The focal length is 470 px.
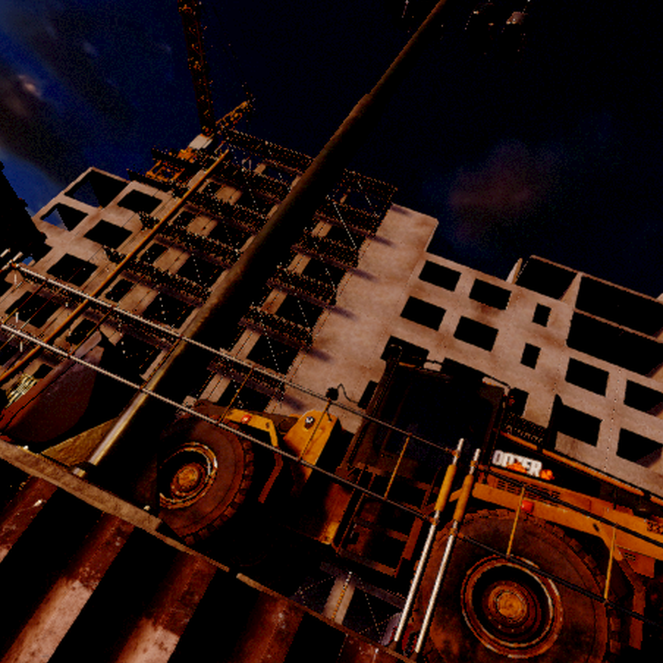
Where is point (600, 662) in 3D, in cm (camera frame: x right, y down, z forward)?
(235, 290, 379)

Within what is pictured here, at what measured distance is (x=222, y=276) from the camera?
115 feet

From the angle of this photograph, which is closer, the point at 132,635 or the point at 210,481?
the point at 132,635

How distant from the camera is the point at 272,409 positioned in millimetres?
28877

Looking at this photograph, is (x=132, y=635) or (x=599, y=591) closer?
(x=132, y=635)

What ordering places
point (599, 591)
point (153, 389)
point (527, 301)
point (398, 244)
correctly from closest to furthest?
point (153, 389) → point (599, 591) → point (527, 301) → point (398, 244)

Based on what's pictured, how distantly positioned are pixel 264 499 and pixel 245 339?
26686 millimetres

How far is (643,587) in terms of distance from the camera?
425 centimetres

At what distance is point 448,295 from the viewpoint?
35.4 metres

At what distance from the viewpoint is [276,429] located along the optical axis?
653cm

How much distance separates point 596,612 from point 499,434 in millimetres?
2684

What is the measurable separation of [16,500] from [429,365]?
30.3 meters

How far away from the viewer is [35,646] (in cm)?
205

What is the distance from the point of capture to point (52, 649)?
2048 millimetres

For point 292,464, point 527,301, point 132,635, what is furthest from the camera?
point 527,301

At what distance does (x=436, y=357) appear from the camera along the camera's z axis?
32089 mm

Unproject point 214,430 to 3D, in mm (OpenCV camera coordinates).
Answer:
(-1585, 1373, 6265)

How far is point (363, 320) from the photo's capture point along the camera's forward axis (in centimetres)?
3349

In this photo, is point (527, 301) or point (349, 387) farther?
point (527, 301)

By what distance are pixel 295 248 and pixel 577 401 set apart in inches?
900

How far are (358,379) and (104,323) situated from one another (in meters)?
17.4

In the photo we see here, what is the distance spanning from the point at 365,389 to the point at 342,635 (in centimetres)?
3069

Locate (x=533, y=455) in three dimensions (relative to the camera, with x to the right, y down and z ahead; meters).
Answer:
(2.79, 1.74, 6.33)
